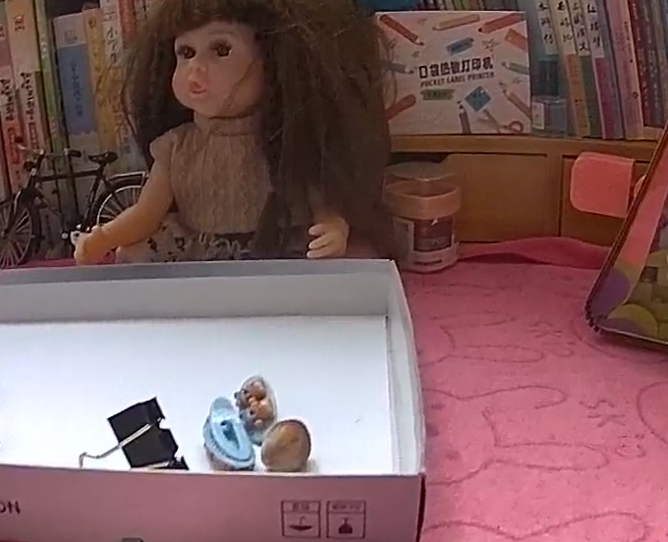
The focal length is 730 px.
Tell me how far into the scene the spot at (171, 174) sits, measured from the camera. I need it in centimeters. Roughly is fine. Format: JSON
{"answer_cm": 50}

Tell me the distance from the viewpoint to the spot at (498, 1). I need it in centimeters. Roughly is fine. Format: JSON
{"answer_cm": 59}

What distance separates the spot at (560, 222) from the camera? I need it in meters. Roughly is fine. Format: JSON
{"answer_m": 0.57}

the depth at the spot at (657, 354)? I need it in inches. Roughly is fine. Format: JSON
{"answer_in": 15}

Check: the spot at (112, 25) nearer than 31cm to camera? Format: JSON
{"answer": false}

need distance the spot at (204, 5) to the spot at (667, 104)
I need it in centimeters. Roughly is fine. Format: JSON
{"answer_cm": 39}

